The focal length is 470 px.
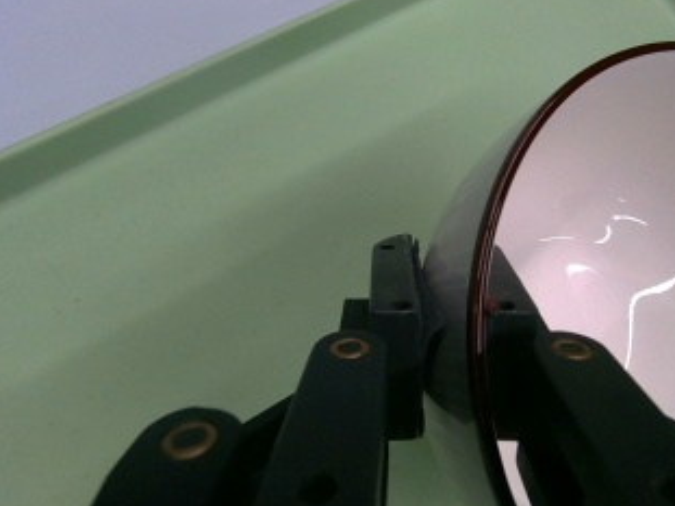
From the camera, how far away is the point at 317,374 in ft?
0.231

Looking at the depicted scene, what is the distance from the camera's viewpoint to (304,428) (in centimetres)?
6.0

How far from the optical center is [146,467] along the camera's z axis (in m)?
0.058

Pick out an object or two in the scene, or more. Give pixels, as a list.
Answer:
- bowl (673, 253)

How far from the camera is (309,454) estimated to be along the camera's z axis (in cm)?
5.6

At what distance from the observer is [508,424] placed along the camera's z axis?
0.256 feet

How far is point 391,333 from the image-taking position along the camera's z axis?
8.3 cm
